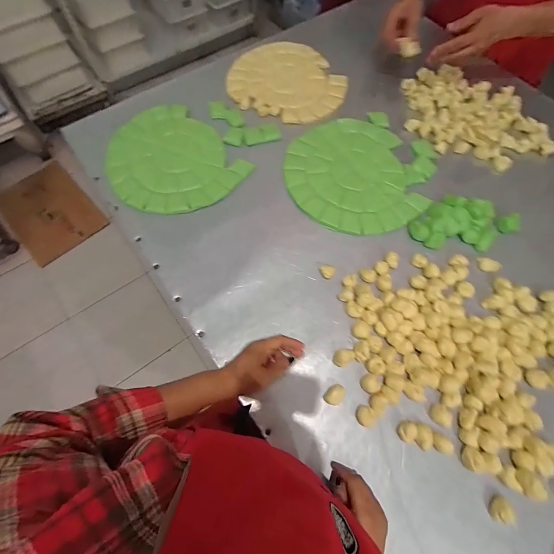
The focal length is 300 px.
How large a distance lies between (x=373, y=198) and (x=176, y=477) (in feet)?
1.98

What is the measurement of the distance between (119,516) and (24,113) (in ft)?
7.96

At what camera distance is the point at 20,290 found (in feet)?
4.99

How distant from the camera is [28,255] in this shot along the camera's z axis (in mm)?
1537

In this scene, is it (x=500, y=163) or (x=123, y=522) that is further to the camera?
(x=500, y=163)

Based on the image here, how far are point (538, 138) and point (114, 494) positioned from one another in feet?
3.37

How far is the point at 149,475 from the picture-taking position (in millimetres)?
199

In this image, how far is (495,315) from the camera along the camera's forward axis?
569 millimetres

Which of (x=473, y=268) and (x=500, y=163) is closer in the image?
(x=473, y=268)

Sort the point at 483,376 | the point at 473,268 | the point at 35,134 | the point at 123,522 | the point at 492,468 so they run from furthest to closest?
the point at 35,134
the point at 473,268
the point at 483,376
the point at 492,468
the point at 123,522

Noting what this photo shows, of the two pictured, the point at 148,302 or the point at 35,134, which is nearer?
the point at 148,302

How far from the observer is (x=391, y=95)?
819mm

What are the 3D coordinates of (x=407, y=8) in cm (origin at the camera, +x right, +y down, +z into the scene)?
(31.5, -65.0, 73.3)

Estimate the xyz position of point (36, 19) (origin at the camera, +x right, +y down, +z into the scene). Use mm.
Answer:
(-1295, -1389, 1631)

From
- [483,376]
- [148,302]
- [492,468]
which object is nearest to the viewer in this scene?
[492,468]

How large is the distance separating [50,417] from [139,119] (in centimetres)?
66.6

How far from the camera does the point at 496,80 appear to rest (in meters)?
0.82

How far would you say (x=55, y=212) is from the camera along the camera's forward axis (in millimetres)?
1670

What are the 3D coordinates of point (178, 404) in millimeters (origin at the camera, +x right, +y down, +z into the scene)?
(-130, 168, 399)

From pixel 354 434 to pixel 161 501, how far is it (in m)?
0.37

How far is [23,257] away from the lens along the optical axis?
1525 mm

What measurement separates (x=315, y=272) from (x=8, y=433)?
0.49 metres

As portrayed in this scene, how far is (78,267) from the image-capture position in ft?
5.21
